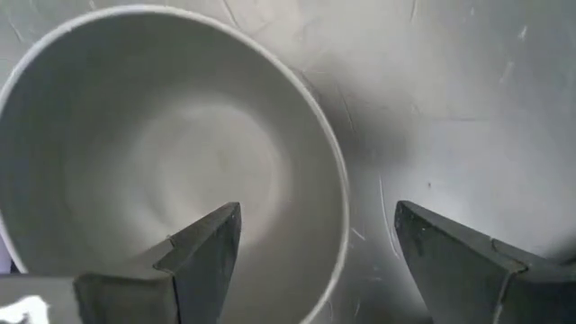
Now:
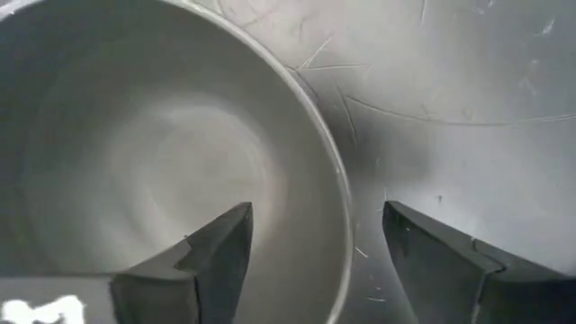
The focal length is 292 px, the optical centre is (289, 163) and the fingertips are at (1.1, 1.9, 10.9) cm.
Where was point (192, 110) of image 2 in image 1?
[208, 108]
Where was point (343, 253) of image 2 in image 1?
[339, 238]
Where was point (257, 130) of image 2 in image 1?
[267, 125]
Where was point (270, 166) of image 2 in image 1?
[278, 159]
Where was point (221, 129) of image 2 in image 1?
[234, 125]
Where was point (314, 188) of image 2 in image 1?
[317, 176]
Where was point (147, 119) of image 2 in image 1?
[168, 116]
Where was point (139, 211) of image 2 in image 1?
[160, 199]
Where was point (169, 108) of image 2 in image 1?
[188, 107]
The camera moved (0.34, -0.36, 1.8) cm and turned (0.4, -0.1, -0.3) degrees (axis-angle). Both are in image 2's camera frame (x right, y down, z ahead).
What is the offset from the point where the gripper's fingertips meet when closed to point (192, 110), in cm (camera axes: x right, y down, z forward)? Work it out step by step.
Match in image 1: (208, 108)
Lens distortion: small
With the camera's turn undone = (208, 108) rotated by (-0.4, 0.1, 0.3) degrees = (209, 110)
Parallax in x = 209 - 192 = 17 px
Pixels from centre = 209 - 289 = -80 px
Depth = (focal length × move right - pixels from centre × move ahead) / parallax = (292 × 0.34 - (-80) × 1.8) / 17 = (99.28 - (-144)) / 17 = 243.28 / 17 = 14.3 cm
Right of the camera = (x - centre x) × depth / focal length = (192 - 289) × 14.3 / 292 = -4.8 cm
Down from the camera = (y - centre y) × depth / focal length = (110 - 163) × 14.3 / 292 = -2.6 cm
From the fingertips = (right, down, depth) - fingertips = (-4.8, -2.6, 14.3) - (1.1, 1.9, 10.9) = (-5.9, -4.5, 3.4) cm
Is that point where the fingertips would close? no
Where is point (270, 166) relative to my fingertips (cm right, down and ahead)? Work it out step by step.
Match in image 1: (278, 159)
Lens distortion: small
With the camera's turn undone = (278, 159) rotated by (-0.4, 0.1, 0.3) degrees = (279, 161)
Parallax in x = 279 - 270 = 9 px, too small to triangulate
Estimated depth ≈ 15.3 cm
Right of the camera = (x - centre x) × depth / focal length = (270 - 289) × 15.3 / 292 = -1.0 cm
Down from the camera = (y - centre y) × depth / focal length = (166 - 163) × 15.3 / 292 = 0.2 cm
From the fingertips = (right, down, depth) - fingertips = (-1.0, 0.2, 15.3) - (1.1, 1.9, 10.9) = (-2.1, -1.7, 4.4) cm
Is that point where the fingertips would close? no
